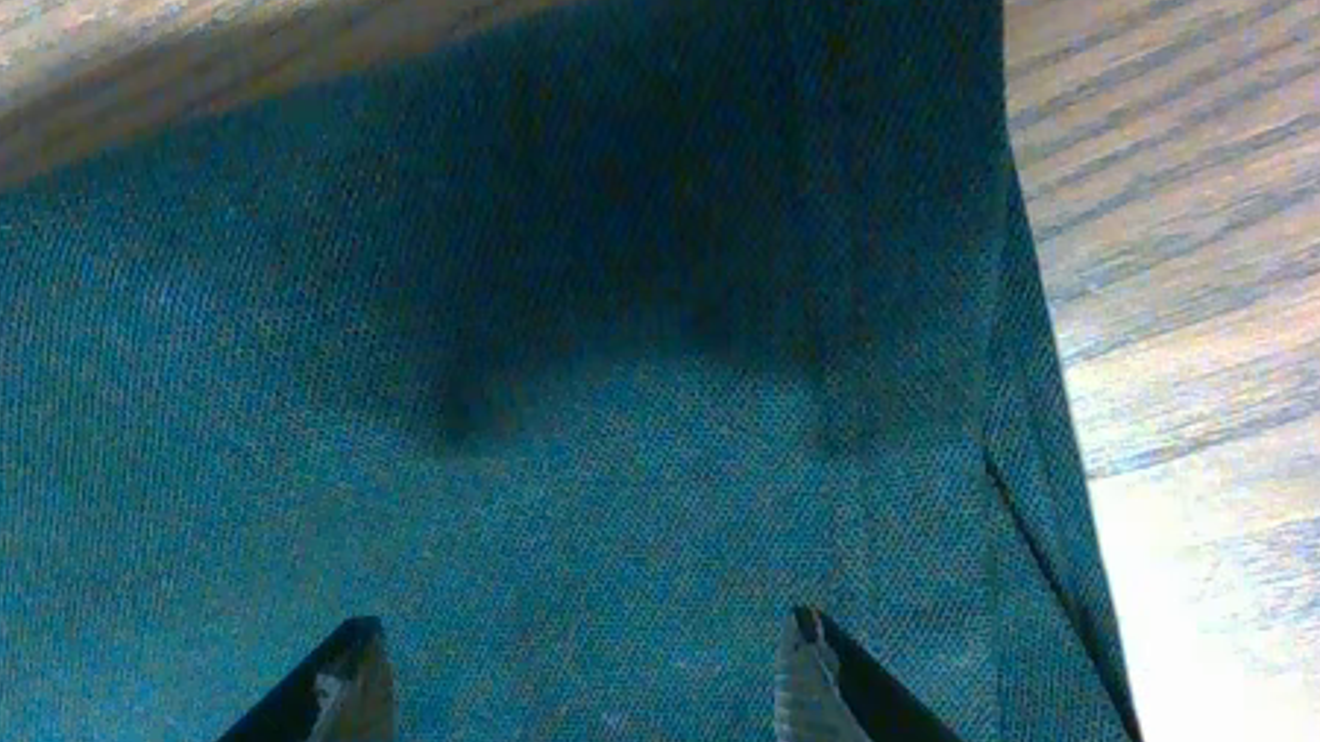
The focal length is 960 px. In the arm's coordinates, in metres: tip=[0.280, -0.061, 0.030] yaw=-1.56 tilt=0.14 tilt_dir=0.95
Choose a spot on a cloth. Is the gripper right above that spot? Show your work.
Cloth: at (523, 350)
Where the gripper would land: (612, 499)
Offset right in the image ≈ -0.012 m
Offset up in the image ≈ 0.022 m
Image right, in the arm's axes = (cos(yaw), sin(yaw)) = (cos(-1.56), sin(-1.56)) = (0.011, -1.000)
Image up, in the arm's axes = (-sin(yaw), cos(yaw)) = (1.000, 0.011)
Move = offset right * image right + offset up * image up = -0.012 * (0.011, -1.000) + 0.022 * (1.000, 0.011) = (0.022, 0.012) m
New position = tip + move = (0.280, -0.061) + (0.022, 0.012) = (0.302, -0.049) m
Length of the move = sqrt(0.022^2 + 0.012^2) = 0.025 m
Lined up (within 0.02 m)? 0.025 >= 0.02, so no
